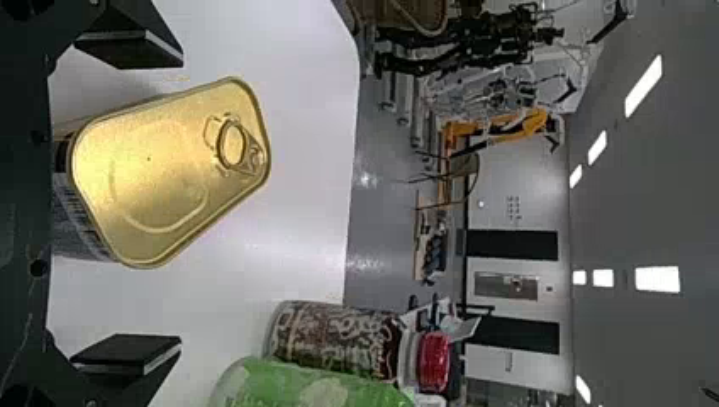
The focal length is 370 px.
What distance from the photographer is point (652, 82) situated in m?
4.386

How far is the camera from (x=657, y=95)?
14.108ft

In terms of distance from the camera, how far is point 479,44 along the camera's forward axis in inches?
102.09

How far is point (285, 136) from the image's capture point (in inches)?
12.29

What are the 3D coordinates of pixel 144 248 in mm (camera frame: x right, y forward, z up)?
(-79, 134, -17)

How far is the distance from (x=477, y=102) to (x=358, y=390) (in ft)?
13.250

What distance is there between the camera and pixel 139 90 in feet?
0.599

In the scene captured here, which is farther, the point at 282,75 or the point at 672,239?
the point at 672,239

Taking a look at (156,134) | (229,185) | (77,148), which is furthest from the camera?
(229,185)

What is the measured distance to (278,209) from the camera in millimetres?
303

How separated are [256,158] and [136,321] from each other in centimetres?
10.1

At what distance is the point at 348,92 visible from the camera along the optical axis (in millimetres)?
444

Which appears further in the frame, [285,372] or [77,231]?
[285,372]

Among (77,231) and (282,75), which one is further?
(282,75)

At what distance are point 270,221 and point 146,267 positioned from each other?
156 millimetres

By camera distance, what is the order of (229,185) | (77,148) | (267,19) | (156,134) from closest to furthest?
1. (77,148)
2. (156,134)
3. (229,185)
4. (267,19)

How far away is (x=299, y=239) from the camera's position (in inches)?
13.17

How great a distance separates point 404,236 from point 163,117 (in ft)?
13.194

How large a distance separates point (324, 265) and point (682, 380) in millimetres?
4852

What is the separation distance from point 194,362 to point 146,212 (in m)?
0.123

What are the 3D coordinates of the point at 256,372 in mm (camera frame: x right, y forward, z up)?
(-68, 241, -112)

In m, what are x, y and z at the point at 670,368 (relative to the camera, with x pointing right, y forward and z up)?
(3.241, 3.796, -1.742)

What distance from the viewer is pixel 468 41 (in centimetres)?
255.6
